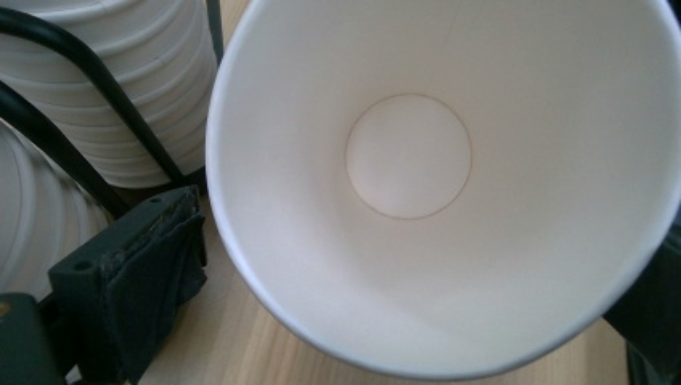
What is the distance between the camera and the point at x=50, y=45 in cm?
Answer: about 9.6 centimetres
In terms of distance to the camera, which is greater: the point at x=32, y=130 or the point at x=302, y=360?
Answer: the point at x=302, y=360
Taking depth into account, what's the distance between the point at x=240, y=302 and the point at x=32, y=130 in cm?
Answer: about 12.9 centimetres
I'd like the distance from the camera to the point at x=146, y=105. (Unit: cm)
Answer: about 13.9 centimetres
